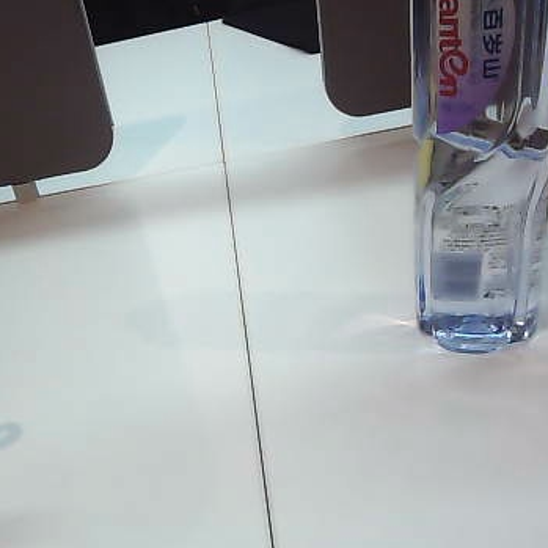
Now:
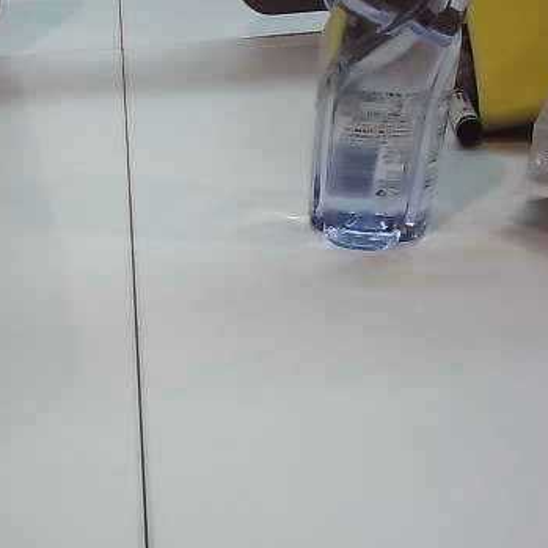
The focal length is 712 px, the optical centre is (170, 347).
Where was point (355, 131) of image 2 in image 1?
[455, 241]
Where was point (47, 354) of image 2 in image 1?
[181, 471]
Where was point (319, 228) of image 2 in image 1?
[428, 332]
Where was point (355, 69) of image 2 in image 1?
[450, 191]
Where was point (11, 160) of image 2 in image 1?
[133, 282]
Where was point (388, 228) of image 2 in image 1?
[498, 329]
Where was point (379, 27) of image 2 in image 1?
[469, 153]
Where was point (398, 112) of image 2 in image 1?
[496, 222]
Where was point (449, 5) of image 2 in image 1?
[538, 127]
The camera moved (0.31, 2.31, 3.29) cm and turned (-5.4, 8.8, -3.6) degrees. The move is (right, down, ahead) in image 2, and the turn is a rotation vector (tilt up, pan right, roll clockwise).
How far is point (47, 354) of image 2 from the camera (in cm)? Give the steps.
Match in image 1: (181, 471)
Lens distortion: small
Corrected for the turn = (181, 471) rotated by (5.4, -8.8, 3.6) degrees = (66, 401)
Parallax in y = 401 - 354 = 47 px
Pixels from centre = 401 - 347 = 54 px
Depth = (focal length * move down - pixels from centre * move ahead) / parallax = (712 * 2.31 - 54 * 3.29) / 47 = (1644.72 - 177.66) / 47 = 1467.06 / 47 = 31.2 cm
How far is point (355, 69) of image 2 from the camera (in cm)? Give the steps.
Match in image 1: (450, 191)
Lens distortion: small
Corrected for the turn = (450, 191) rotated by (5.4, -8.8, 3.6) degrees = (346, 143)
Parallax in y = 143 - 69 = 74 px
Pixels from centre = 143 - 347 = -204 px
Depth = (focal length * move down - pixels from centre * move ahead) / parallax = (712 * 2.31 - (-204) * 3.29) / 74 = (1644.72 - (-671.16)) / 74 = 2315.88 / 74 = 31.3 cm
